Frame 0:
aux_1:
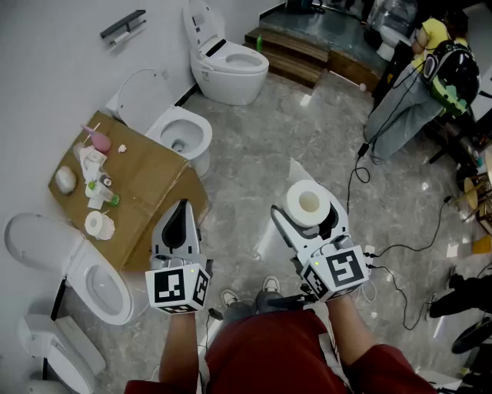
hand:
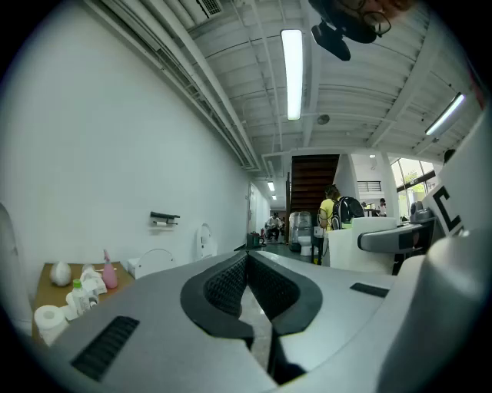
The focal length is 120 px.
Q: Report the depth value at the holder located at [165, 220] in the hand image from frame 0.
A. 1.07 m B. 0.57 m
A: A. 1.07 m
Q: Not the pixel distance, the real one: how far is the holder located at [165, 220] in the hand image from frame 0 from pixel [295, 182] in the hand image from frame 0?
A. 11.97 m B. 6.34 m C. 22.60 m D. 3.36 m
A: D. 3.36 m
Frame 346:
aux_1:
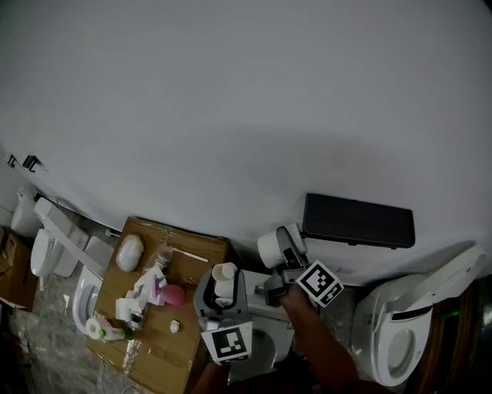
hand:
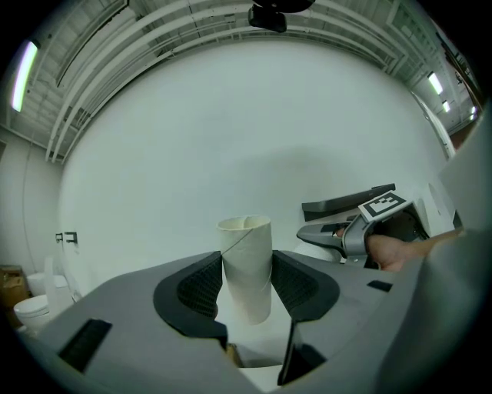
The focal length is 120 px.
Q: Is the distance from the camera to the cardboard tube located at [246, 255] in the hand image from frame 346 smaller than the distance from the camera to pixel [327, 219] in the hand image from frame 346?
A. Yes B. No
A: A. Yes
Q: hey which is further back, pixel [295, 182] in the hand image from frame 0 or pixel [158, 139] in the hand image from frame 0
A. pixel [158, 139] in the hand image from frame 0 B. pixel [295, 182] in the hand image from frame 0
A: B. pixel [295, 182] in the hand image from frame 0
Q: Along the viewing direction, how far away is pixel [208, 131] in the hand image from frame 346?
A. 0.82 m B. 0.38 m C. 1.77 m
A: B. 0.38 m
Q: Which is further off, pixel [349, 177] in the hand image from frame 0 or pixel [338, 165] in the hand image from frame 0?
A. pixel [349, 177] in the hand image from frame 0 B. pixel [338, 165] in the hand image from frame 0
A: B. pixel [338, 165] in the hand image from frame 0
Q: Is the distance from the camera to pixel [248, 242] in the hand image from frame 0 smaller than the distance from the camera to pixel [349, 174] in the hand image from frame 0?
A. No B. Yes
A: A. No
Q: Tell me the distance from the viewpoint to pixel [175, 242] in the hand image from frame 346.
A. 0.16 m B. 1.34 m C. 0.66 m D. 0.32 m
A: D. 0.32 m
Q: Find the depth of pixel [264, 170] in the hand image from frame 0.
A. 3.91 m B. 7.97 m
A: A. 3.91 m
